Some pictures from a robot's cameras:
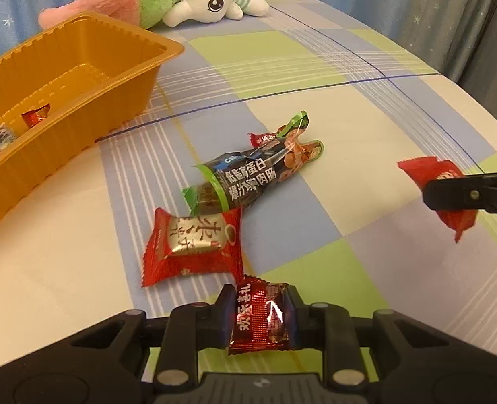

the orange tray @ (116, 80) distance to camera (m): 0.201
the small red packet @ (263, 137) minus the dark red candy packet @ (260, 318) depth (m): 0.105
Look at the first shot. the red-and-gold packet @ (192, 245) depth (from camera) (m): 0.163
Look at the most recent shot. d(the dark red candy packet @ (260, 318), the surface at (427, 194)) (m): 0.126
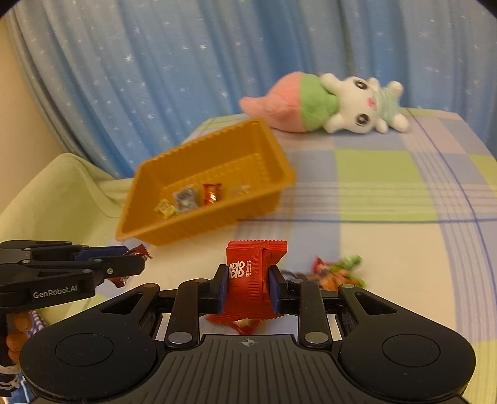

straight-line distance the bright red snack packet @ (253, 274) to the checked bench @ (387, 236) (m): 0.219
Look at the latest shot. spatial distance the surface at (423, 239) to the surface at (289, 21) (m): 0.700
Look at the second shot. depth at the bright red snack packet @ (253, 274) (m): 0.136
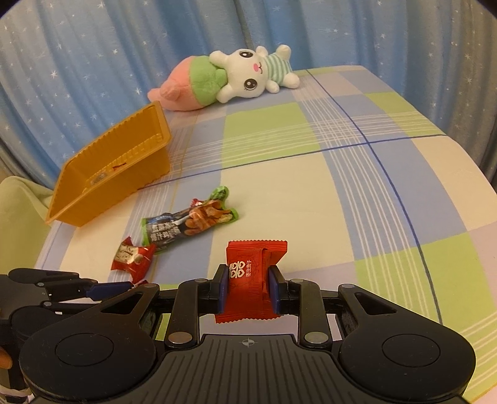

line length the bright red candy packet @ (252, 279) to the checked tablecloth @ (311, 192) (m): 0.169
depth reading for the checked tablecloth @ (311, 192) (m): 0.272
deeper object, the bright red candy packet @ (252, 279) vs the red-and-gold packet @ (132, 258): red-and-gold packet
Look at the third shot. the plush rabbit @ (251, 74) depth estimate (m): 0.440
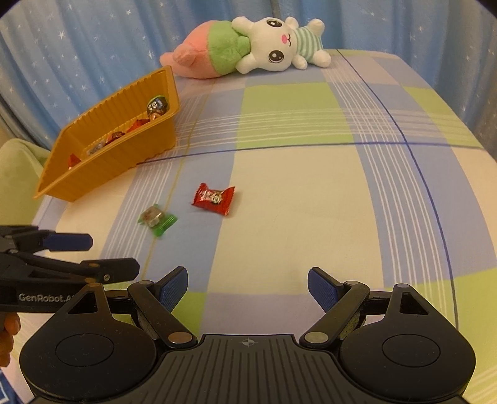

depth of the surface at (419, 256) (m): 0.164
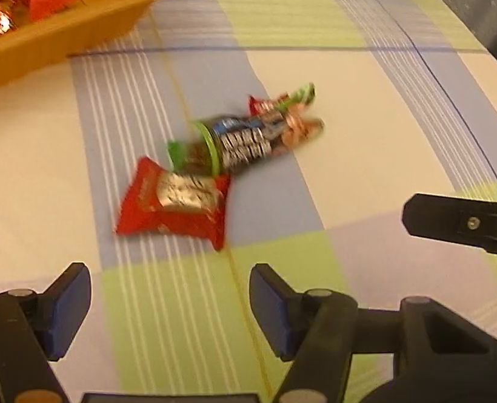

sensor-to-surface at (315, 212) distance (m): 0.314
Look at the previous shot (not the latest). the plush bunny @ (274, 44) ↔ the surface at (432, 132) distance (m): 0.318
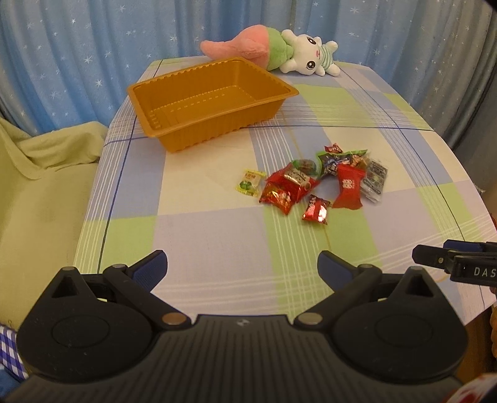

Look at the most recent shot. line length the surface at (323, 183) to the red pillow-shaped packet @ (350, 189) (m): 0.051
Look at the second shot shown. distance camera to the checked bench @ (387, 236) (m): 0.262
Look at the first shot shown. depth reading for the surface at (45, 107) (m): 0.249
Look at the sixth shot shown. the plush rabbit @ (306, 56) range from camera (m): 0.528
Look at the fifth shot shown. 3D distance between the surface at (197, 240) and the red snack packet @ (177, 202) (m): 0.036
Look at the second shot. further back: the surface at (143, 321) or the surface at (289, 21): surface at (289, 21)
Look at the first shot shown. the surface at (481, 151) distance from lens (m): 0.296
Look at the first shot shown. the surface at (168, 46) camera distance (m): 0.237
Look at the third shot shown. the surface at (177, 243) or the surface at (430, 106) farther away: surface at (430, 106)
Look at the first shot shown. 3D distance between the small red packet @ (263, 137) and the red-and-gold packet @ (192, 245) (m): 0.117
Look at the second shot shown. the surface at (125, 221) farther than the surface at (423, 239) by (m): 0.099
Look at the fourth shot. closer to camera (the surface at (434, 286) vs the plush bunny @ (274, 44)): surface at (434, 286)
